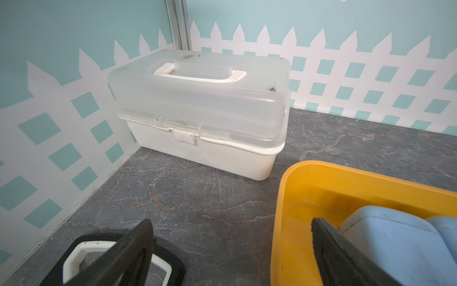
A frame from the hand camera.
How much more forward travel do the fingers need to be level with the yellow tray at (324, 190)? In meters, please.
0.090 meters forward.
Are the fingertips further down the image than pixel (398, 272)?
No.
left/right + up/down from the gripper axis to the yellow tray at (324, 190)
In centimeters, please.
Go 11.9 centimeters to the right and 5.7 centimeters down.
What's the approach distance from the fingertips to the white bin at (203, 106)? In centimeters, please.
I'd say 11.9 centimeters.
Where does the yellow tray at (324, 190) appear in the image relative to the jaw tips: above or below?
In the image, the yellow tray at (324, 190) is above the jaw tips.
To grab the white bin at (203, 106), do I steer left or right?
Looks like left.
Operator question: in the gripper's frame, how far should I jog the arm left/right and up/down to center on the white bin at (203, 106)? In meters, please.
The alignment correction needed for the white bin at (203, 106) in gripper coordinates is 0.031 meters to the left and 0.035 meters up.
